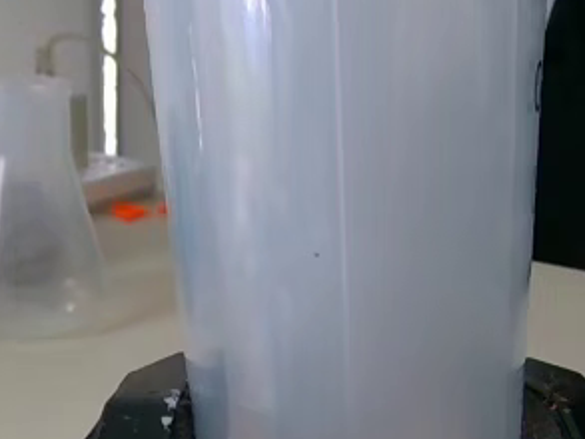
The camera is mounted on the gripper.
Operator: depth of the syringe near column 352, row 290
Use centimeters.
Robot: Around 7.1 cm.
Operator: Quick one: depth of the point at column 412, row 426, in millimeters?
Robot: It's about 73 mm away.
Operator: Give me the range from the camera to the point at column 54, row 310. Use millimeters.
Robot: About 417 mm from the camera.
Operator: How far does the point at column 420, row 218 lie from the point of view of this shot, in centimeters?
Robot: Roughly 7.1 cm from the viewpoint.
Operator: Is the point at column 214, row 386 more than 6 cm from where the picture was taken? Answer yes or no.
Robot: yes
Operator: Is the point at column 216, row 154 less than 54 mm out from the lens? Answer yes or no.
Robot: no
